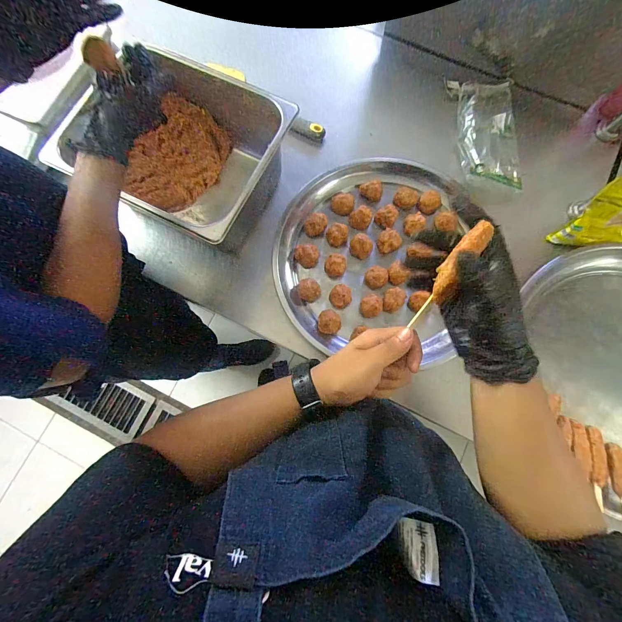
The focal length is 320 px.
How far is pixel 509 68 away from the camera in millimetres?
697

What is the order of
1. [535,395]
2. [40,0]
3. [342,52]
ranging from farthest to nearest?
[342,52] > [40,0] > [535,395]

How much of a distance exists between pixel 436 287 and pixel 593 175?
690 millimetres

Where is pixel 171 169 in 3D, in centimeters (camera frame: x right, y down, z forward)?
(-26.1, -26.5, 60.6)

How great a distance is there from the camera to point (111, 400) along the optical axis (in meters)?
1.444

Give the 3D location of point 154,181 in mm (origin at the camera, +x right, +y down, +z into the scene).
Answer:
(-291, -241, 600)

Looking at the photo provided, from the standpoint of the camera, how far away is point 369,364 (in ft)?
1.054

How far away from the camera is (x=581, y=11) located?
1.903 ft

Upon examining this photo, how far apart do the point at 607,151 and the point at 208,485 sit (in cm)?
94.0

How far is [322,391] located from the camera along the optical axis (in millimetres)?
337

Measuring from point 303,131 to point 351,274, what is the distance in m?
0.311

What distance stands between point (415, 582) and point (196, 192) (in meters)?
0.657

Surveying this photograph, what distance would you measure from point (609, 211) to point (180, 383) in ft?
4.878

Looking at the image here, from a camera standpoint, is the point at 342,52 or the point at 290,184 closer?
the point at 290,184

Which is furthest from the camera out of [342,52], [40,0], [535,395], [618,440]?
[342,52]

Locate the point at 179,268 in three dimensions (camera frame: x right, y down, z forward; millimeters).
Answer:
(-251, -81, 617)

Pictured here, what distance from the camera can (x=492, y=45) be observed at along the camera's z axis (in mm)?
688

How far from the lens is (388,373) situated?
0.341 m

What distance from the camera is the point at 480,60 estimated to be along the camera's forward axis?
0.718 metres

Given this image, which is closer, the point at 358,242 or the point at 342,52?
the point at 358,242

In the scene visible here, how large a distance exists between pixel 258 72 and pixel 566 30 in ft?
1.978

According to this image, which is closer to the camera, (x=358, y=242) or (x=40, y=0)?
(x=40, y=0)

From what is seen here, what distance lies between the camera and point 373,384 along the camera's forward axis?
1.080 ft
